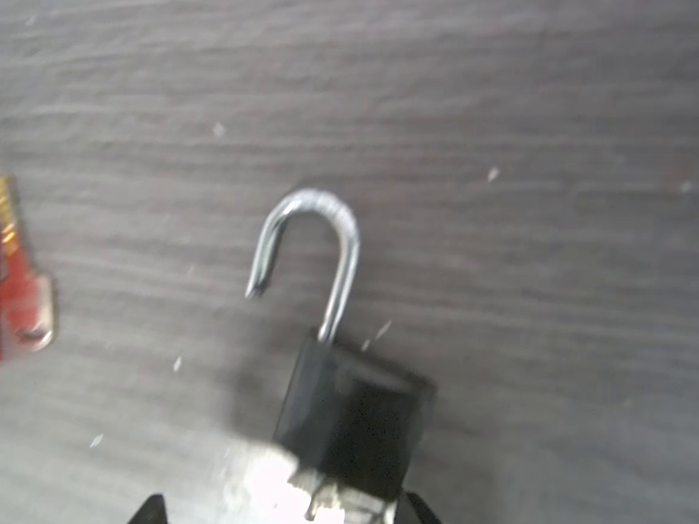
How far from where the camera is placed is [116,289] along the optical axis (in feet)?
0.367

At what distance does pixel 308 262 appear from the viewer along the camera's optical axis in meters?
0.101

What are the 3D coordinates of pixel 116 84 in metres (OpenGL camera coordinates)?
(-0.066, 0.047, -0.106)

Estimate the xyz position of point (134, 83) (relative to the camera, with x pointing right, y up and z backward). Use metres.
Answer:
(-0.060, 0.046, -0.105)

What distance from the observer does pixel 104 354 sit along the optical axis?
0.115 m

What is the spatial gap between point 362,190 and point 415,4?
0.038 metres

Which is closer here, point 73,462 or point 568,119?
point 568,119

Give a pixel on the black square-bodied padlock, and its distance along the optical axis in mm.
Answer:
[350,419], 90 mm

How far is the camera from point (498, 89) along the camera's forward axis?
0.302 feet

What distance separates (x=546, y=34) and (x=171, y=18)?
0.088 m

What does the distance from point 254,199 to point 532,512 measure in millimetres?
96

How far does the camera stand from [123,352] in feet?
0.372

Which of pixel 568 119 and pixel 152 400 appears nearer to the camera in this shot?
pixel 568 119

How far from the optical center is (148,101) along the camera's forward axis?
0.344 ft

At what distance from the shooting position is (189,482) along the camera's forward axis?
113 millimetres

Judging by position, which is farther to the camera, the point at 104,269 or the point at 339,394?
the point at 104,269

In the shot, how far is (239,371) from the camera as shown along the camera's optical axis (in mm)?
107

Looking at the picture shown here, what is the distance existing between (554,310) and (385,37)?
67 millimetres
